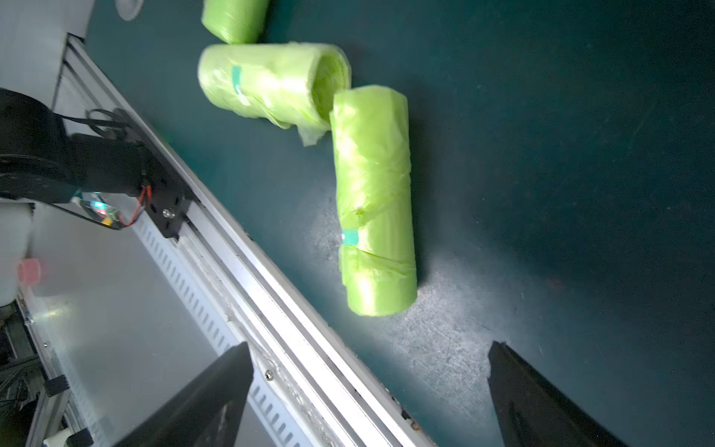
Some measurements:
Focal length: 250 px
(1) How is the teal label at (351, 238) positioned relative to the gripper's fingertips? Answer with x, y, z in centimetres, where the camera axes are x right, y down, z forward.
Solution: (-1.1, -4.0, 6.6)
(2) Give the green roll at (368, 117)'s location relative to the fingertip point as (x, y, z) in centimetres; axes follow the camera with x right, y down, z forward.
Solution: (0.0, -11.0, 5.8)
